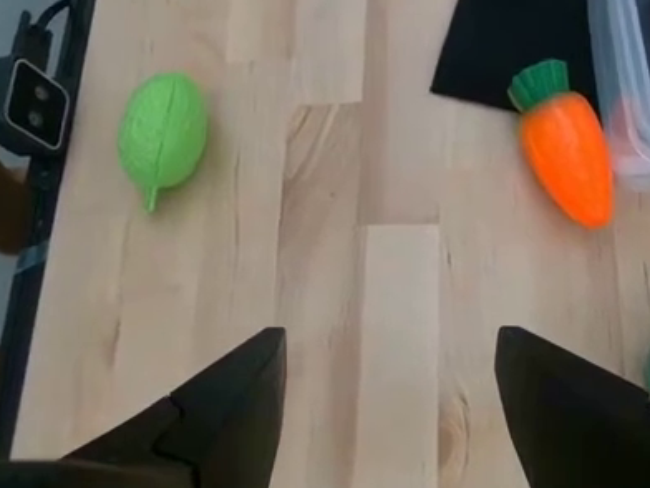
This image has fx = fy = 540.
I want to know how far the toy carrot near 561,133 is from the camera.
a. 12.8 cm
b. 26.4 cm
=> b.
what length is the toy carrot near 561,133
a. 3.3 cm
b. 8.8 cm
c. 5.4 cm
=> b.
